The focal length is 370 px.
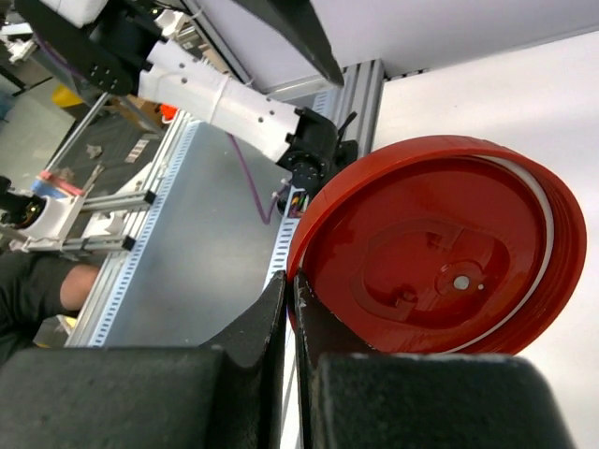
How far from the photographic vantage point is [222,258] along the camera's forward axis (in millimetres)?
657

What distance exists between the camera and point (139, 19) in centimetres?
40.9

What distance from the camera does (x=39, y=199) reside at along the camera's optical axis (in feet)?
3.007

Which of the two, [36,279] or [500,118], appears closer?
[500,118]

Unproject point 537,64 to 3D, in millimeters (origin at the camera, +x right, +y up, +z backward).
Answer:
(350, 240, -532)

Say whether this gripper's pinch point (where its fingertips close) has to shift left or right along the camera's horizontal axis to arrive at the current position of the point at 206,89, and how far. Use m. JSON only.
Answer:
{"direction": "left", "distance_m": 0.107}

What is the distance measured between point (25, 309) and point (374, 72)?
97.5 cm

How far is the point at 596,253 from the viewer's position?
383 millimetres

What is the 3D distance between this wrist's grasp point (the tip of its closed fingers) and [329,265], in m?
0.017

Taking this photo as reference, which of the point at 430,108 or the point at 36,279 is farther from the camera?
the point at 36,279

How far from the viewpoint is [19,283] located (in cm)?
87.9

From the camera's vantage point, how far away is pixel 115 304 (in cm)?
73.8

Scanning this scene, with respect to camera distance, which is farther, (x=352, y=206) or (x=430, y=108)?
(x=430, y=108)

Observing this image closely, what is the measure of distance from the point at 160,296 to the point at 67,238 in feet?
1.347

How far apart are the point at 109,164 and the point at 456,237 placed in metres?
3.043

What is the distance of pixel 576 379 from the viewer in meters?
0.343

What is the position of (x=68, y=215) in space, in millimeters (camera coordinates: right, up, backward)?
(-589, 31, -927)

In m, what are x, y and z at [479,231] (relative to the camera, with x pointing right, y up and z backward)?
(0.073, -0.002, -0.148)

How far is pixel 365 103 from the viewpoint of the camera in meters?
0.669

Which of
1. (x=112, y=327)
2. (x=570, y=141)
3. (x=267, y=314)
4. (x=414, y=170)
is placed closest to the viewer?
(x=267, y=314)

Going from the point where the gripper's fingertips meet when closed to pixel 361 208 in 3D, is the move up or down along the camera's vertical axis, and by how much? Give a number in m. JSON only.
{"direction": "up", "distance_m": 0.028}

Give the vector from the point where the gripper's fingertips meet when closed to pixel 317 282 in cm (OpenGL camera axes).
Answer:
(1.1, -0.2, -0.3)

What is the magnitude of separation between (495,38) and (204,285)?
0.661m

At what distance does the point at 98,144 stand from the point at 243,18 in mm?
2835

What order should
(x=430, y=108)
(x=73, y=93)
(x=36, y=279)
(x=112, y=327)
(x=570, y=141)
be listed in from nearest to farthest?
1. (x=570, y=141)
2. (x=430, y=108)
3. (x=112, y=327)
4. (x=36, y=279)
5. (x=73, y=93)

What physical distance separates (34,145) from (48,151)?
129mm

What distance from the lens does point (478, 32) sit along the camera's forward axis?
621 mm
